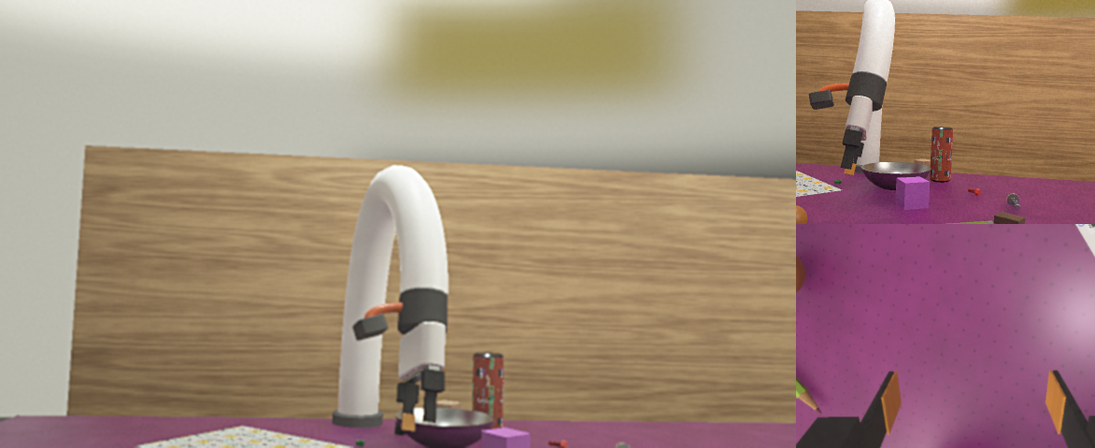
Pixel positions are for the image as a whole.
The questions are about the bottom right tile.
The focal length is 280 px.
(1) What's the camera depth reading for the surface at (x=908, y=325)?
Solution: roughly 204 mm
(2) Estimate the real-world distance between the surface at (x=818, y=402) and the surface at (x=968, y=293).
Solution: roughly 178 mm
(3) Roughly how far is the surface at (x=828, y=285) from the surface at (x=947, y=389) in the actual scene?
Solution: roughly 125 mm
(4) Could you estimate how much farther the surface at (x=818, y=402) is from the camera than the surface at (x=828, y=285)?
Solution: roughly 36 mm
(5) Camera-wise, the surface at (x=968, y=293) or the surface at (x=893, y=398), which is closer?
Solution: the surface at (x=893, y=398)
